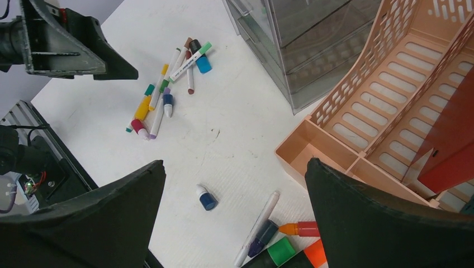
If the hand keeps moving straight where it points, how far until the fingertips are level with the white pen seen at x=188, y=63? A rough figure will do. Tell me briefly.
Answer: 378 mm along the approach axis.
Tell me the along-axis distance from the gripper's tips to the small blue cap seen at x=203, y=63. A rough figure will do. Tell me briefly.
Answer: Close to 373 mm.
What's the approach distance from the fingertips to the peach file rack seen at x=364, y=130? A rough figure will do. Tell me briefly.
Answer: Approximately 163 mm.
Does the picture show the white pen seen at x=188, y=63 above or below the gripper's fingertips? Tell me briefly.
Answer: The white pen seen at x=188, y=63 appears above the gripper's fingertips in the picture.
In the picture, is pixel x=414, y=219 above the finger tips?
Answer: No.
